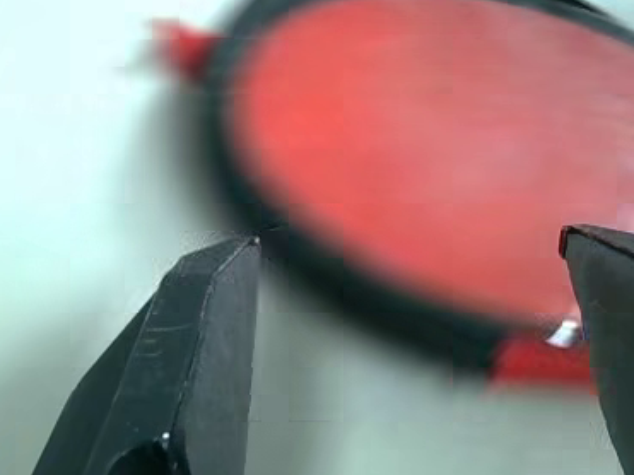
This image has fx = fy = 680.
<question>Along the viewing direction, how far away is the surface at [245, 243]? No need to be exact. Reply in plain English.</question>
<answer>About 4 inches from the camera.</answer>
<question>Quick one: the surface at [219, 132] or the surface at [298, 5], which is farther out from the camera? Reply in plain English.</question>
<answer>Farther: the surface at [298, 5]</answer>
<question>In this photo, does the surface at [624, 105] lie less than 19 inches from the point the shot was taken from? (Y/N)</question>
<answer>Y</answer>
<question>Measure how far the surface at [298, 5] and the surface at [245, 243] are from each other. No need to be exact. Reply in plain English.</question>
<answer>roughly 5 inches</answer>
